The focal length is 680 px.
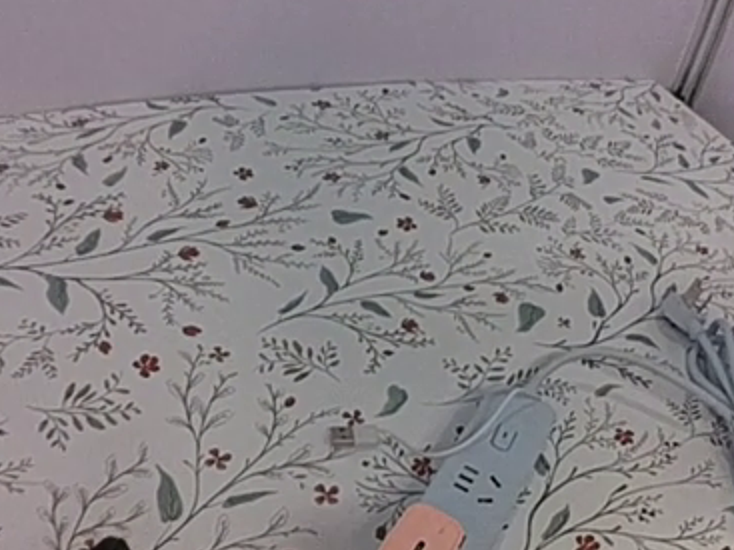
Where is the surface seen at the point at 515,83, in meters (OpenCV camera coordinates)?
(0.174, -0.228, 0.775)

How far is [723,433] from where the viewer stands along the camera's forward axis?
41.8 centimetres

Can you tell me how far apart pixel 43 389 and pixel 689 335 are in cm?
44.1

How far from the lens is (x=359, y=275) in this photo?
488mm

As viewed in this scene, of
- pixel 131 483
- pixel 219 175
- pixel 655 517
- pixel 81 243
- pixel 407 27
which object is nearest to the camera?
pixel 131 483

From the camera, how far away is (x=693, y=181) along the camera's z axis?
2.196 feet

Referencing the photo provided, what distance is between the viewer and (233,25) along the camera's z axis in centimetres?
61.2

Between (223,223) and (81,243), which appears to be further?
(223,223)

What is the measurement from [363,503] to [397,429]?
55 mm

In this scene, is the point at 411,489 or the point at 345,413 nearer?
the point at 411,489

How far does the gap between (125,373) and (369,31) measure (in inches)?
17.27

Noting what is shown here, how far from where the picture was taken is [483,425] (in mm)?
367

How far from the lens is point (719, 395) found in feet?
1.374

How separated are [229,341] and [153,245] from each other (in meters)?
0.109

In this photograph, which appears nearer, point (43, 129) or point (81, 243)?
point (81, 243)

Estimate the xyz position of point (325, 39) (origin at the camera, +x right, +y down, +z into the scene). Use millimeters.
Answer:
(-45, -236, 659)

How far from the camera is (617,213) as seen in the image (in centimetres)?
59.8

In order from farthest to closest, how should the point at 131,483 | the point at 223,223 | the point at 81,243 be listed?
the point at 223,223
the point at 81,243
the point at 131,483

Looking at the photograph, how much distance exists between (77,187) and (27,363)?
18.3 centimetres

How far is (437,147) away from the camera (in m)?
0.637

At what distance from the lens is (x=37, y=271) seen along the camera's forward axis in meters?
0.444

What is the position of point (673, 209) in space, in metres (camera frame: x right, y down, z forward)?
(0.299, -0.063, 0.621)

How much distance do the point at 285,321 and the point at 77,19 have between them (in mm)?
347
